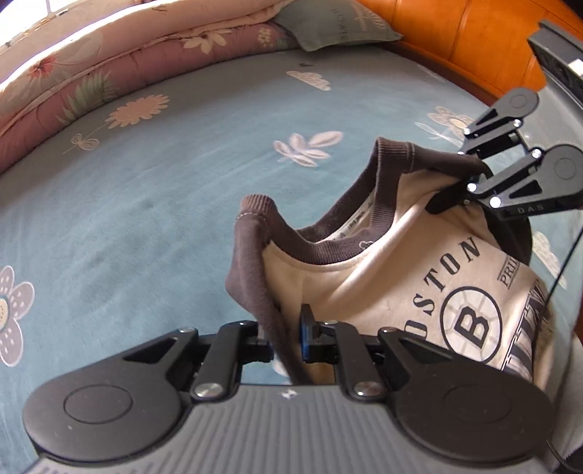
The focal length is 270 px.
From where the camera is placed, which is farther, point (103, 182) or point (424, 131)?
point (424, 131)

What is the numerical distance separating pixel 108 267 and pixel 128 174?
0.162 meters

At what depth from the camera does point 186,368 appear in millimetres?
75

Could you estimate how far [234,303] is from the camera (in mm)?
259

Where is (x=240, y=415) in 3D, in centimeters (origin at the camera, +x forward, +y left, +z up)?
(5.1, 1.1, -3.7)

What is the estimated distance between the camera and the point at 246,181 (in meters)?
0.351

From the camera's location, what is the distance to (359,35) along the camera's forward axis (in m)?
0.658

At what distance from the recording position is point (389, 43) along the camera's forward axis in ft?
2.487

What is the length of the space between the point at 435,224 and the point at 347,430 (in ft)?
0.678

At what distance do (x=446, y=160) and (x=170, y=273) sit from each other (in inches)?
11.10

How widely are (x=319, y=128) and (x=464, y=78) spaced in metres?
0.665

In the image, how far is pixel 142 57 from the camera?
489 millimetres

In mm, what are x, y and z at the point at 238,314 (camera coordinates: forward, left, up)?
(253, 49, -66)

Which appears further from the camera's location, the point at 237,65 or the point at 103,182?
the point at 237,65

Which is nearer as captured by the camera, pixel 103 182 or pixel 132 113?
pixel 103 182

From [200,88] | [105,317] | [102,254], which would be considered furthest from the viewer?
[200,88]

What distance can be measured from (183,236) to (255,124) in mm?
245

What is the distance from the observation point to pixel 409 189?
0.621 feet

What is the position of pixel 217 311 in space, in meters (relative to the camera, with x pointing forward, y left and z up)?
(0.253, 0.070, -0.064)

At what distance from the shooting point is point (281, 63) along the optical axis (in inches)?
24.09

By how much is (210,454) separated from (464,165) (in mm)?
228

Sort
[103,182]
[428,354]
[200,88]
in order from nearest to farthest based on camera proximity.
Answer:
1. [428,354]
2. [103,182]
3. [200,88]

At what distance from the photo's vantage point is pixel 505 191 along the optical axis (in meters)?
0.143
